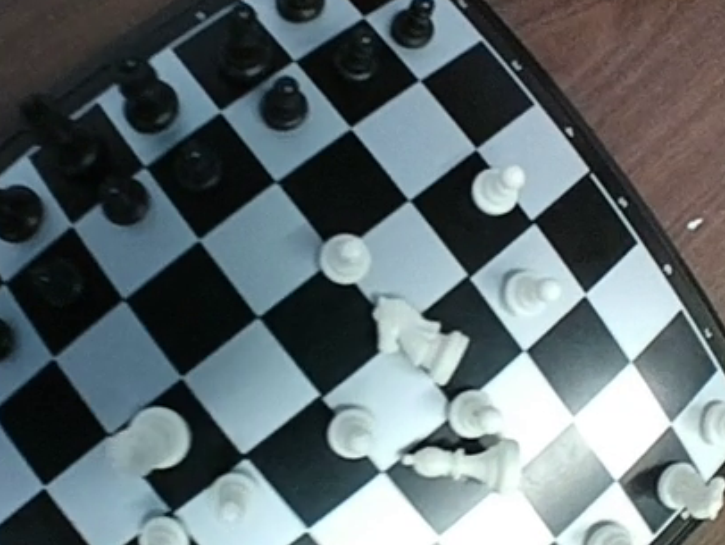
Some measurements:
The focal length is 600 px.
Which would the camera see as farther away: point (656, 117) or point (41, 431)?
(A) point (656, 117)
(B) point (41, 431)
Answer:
(A) point (656, 117)
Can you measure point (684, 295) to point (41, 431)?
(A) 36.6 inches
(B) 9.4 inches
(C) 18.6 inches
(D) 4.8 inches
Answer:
(B) 9.4 inches
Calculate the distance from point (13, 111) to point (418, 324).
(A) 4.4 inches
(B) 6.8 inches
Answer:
(B) 6.8 inches
